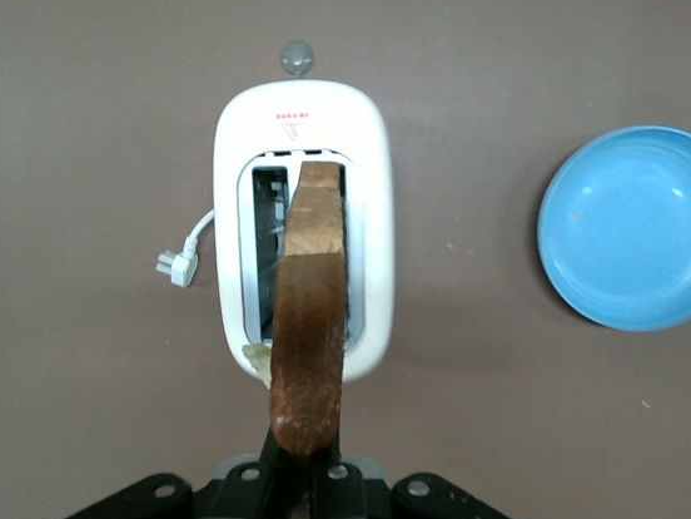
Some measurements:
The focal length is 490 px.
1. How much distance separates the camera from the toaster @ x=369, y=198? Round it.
34 cm
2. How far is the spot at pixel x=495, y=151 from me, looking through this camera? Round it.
49 cm
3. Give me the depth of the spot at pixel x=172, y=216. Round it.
50 cm
